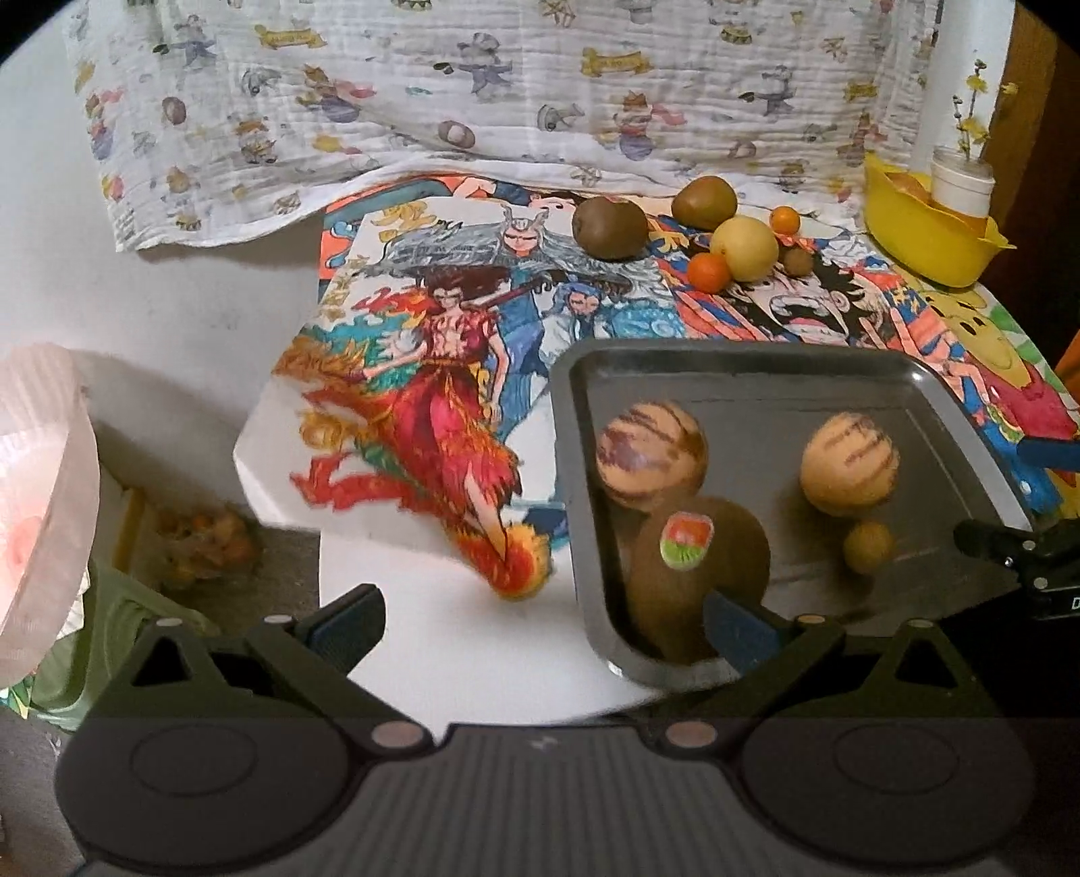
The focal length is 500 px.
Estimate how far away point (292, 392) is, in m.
0.20
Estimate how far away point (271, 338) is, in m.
0.58
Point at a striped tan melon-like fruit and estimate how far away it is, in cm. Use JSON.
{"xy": [650, 452], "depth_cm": 20.2}
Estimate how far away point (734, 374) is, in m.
0.30
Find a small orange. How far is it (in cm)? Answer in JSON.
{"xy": [707, 272], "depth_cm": 34.7}
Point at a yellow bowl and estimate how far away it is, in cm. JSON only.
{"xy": [920, 235], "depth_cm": 39.3}
